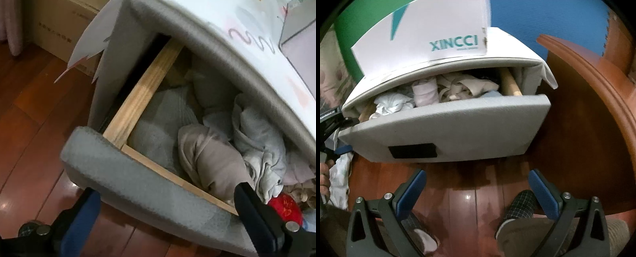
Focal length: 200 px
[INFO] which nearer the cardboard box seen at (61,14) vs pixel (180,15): Pixel (180,15)
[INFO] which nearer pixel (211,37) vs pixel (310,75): Pixel (211,37)
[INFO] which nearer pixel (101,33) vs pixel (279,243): Pixel (279,243)
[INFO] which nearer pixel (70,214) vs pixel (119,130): Pixel (70,214)
